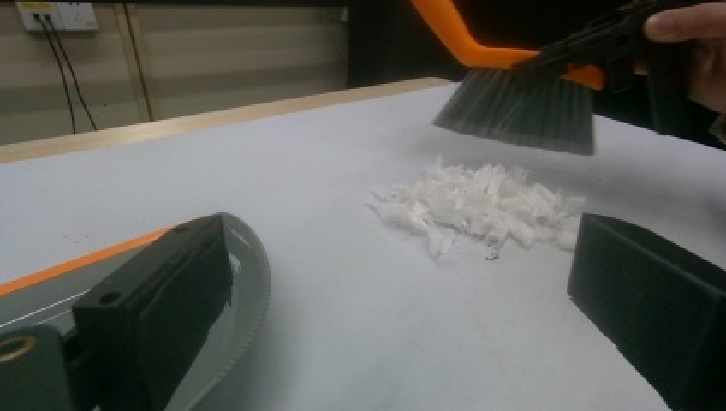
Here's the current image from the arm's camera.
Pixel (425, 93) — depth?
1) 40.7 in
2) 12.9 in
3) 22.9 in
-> 3
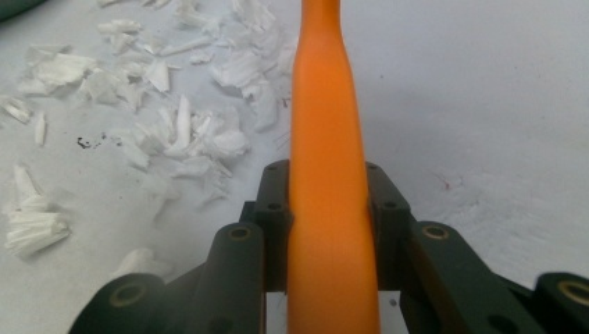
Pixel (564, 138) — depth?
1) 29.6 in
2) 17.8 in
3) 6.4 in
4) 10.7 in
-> 3
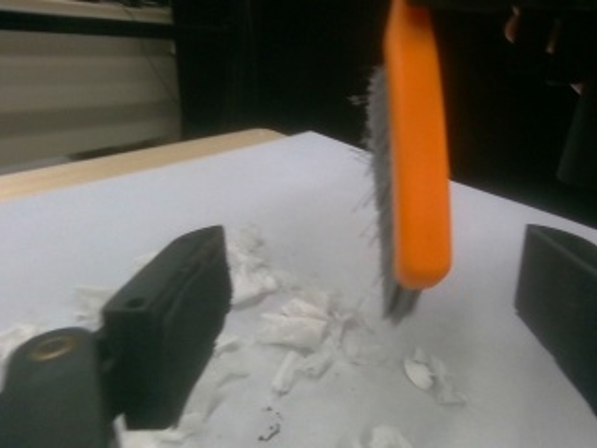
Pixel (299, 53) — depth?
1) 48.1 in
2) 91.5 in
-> 1
